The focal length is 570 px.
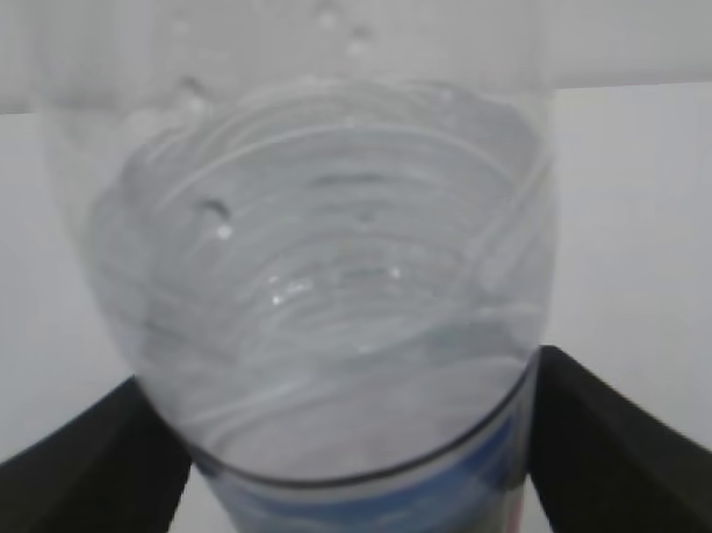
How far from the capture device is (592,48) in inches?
14.73

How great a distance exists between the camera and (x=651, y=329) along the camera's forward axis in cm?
22.7

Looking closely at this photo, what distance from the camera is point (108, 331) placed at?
267 millimetres

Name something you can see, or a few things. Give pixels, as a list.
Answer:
- Nongfu Spring water bottle (335, 294)

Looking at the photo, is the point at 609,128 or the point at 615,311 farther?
the point at 609,128

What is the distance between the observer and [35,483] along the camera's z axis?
71mm

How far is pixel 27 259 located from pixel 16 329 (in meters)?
0.06

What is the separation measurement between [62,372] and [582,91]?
1.109 ft

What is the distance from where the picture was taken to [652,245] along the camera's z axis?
260 millimetres

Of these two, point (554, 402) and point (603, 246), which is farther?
point (603, 246)

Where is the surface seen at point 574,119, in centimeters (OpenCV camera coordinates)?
(13.3, -9.0, 34.5)

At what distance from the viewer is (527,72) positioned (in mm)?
380

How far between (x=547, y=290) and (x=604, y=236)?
0.05 meters

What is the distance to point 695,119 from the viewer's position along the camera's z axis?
328 mm

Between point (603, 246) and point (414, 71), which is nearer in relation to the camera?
point (603, 246)

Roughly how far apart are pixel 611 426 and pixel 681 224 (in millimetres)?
223

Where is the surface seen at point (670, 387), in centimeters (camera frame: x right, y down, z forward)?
(11.4, 4.4, 20.8)

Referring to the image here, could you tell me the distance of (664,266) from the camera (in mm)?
250
